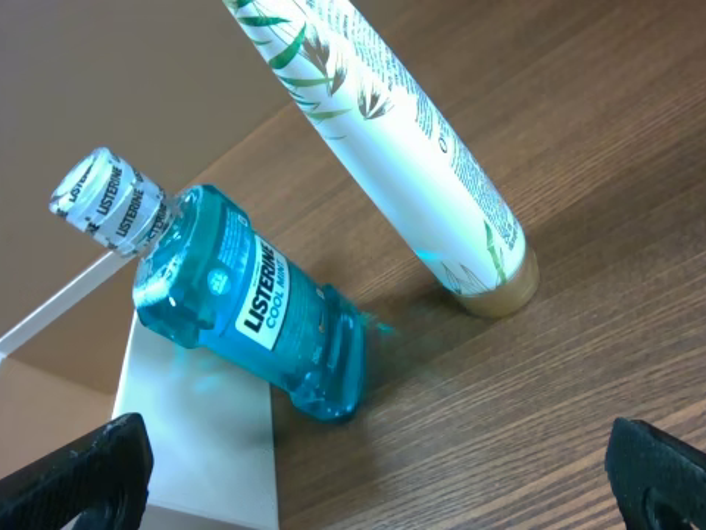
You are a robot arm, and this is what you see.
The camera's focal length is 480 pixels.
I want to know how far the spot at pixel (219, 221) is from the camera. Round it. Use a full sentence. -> The range from the camera to the spot at pixel (219, 221) is 22 cm.
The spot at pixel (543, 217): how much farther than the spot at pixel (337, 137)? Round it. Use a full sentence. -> How much farther the spot at pixel (543, 217) is than the spot at pixel (337, 137) from the camera: 8 cm.
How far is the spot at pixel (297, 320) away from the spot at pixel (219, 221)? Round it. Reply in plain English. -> Straight-line distance, the spot at pixel (297, 320) to the spot at pixel (219, 221): 6 cm.
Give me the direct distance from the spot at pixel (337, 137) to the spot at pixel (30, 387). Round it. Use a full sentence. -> The real-world distance between the spot at pixel (337, 137) and the spot at pixel (30, 387) is approximately 33 cm.
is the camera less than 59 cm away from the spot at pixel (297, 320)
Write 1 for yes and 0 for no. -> 1
